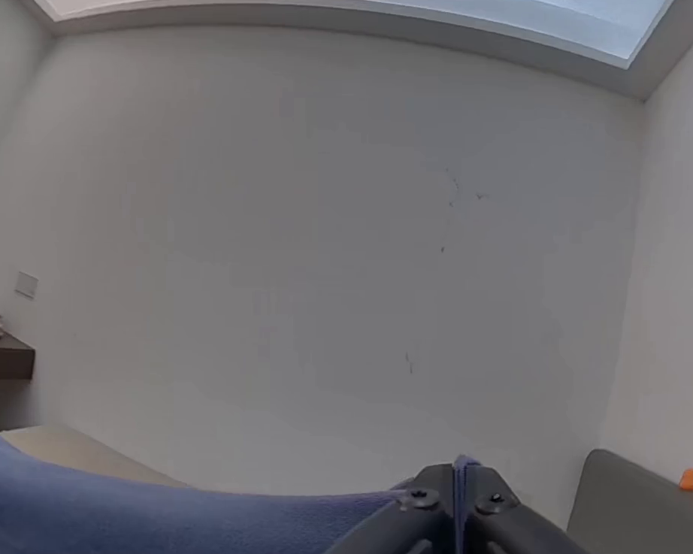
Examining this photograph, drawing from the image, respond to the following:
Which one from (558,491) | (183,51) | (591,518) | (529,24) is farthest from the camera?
(183,51)

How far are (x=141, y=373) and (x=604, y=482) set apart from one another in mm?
1581

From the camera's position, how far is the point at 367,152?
1.523 m

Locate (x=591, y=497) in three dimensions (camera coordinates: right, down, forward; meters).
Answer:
(0.663, 0.638, 0.961)

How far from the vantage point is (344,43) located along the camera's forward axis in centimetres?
169.1

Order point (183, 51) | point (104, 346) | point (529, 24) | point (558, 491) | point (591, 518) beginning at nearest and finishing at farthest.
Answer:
point (591, 518) → point (558, 491) → point (529, 24) → point (104, 346) → point (183, 51)

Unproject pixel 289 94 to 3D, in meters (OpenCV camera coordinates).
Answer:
(-0.264, -0.737, 1.665)

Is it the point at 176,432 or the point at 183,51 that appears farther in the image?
the point at 183,51

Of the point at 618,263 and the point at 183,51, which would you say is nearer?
the point at 618,263

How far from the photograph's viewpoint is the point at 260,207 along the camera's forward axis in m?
1.550

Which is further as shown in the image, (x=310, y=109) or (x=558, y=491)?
(x=310, y=109)

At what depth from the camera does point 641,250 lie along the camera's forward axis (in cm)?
117.3

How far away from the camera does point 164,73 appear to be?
6.092 feet

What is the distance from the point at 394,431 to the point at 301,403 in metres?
0.313

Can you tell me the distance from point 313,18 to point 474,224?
110.4 cm

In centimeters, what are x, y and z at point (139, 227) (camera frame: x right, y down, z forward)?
(-85.5, -20.0, 164.5)

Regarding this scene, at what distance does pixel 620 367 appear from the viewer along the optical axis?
1.121 m

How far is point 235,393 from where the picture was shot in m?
1.403

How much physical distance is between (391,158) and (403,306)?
539 mm

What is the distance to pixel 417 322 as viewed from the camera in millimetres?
1339

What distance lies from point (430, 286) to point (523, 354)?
372 mm

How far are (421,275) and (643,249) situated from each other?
758mm

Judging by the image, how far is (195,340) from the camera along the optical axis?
1478mm
